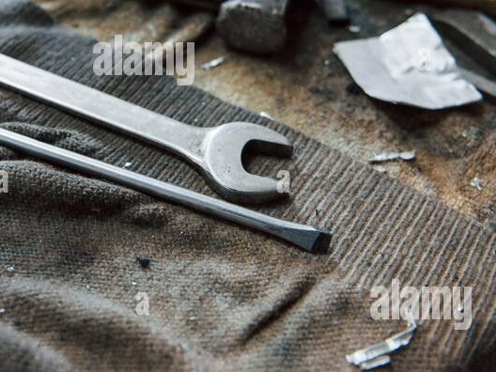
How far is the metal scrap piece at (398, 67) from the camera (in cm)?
49.2
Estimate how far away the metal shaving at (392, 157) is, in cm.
45.3
